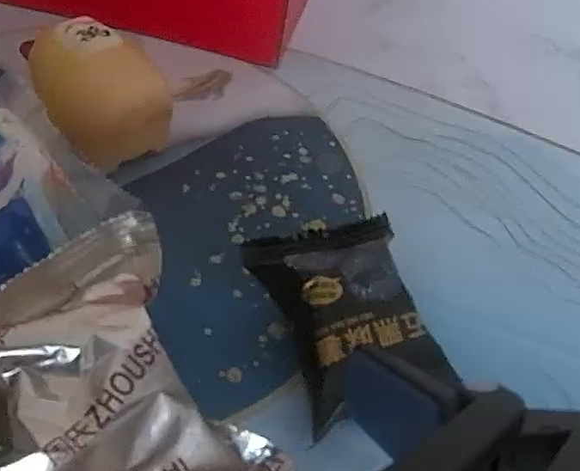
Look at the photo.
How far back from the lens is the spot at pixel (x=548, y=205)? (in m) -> That's 0.300 m.
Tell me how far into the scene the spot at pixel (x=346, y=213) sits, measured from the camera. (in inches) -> Its depth is about 10.5 in.
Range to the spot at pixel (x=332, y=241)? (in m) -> Estimated at 0.214 m.
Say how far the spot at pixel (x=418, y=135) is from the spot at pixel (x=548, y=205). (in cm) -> Estimated: 7.5 cm.
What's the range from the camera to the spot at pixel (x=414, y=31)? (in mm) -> The depth is 396 mm.
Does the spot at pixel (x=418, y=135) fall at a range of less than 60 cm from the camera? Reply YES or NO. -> YES
